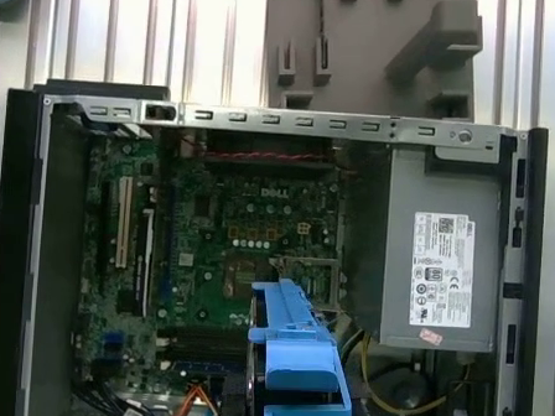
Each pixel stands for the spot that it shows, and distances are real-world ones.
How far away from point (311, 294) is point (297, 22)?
27.1cm

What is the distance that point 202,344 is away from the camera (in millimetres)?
461

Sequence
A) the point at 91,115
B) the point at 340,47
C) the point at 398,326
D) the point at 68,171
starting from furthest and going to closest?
the point at 340,47 > the point at 68,171 > the point at 398,326 > the point at 91,115

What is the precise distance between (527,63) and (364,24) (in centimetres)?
17.6

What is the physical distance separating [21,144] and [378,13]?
363 millimetres

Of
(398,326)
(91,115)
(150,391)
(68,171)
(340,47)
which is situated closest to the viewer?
(91,115)

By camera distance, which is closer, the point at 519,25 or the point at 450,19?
the point at 450,19

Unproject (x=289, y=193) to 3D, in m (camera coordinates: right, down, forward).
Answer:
(0.011, -0.014, 0.479)

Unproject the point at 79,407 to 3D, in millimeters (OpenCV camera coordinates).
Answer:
(-189, 191, 457)

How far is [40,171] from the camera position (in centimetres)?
31.6

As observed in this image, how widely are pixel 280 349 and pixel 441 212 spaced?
24.2cm

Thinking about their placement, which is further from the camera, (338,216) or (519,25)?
(519,25)

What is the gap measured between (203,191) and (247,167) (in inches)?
3.07

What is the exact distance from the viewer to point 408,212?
342 millimetres

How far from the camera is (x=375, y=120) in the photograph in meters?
0.328

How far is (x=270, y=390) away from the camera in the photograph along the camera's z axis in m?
0.125

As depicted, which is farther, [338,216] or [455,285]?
[338,216]

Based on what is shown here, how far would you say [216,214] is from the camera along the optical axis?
47.3 cm

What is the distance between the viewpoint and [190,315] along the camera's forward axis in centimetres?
46.9

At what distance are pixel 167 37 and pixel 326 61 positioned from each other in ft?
0.536

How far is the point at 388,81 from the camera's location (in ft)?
1.635

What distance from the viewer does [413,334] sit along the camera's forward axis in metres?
0.339

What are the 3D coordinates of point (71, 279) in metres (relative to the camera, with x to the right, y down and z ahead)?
(-0.186, 0.064, 0.435)
